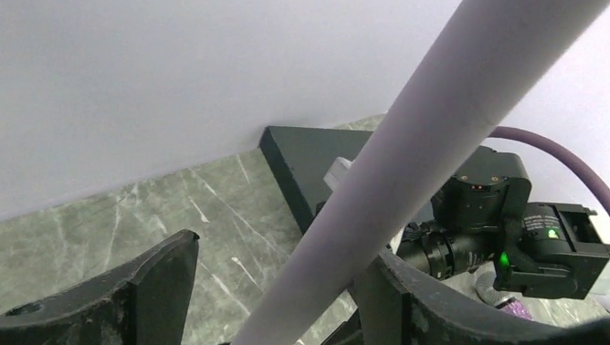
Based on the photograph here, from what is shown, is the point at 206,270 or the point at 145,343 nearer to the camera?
the point at 145,343

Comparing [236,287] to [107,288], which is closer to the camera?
[107,288]

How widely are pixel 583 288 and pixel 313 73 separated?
0.470 meters

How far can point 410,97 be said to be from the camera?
8.4 centimetres

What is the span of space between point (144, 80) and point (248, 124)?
0.212 metres

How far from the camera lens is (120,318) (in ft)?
0.266

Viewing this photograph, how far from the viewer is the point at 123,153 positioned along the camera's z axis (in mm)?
482

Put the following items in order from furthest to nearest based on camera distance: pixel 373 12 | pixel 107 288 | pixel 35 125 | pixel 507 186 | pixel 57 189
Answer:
pixel 373 12, pixel 57 189, pixel 35 125, pixel 507 186, pixel 107 288

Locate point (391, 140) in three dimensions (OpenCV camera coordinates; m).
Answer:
(0.019, -0.007, 0.088)

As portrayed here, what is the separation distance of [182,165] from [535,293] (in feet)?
1.516

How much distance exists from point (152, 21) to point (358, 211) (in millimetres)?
377

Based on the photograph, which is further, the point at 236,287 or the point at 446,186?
the point at 236,287

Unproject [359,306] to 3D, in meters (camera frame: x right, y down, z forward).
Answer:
(0.018, 0.045, 0.132)

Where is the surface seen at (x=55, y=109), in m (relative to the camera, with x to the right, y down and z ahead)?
(-0.248, -0.062, 0.382)

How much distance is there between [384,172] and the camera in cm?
9.0

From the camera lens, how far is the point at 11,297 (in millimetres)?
364

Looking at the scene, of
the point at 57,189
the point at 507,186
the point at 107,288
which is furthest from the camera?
the point at 57,189

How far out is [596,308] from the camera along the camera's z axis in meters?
0.773

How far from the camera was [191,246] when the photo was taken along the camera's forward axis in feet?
0.457

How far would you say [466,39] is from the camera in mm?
73

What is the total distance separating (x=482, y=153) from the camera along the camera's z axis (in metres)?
0.322

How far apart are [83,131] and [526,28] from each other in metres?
0.450

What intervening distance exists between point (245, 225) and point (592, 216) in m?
0.393
